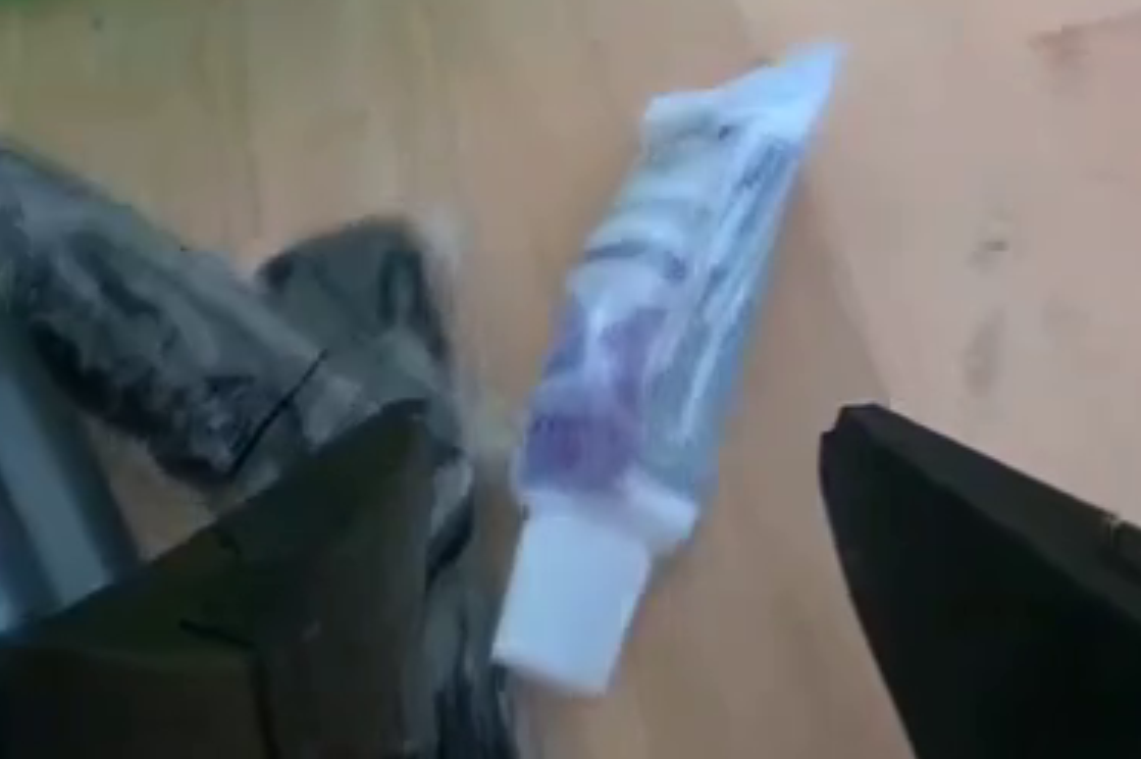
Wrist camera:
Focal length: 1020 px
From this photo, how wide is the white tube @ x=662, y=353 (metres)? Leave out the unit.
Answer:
0.025
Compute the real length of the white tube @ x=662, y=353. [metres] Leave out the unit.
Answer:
0.092
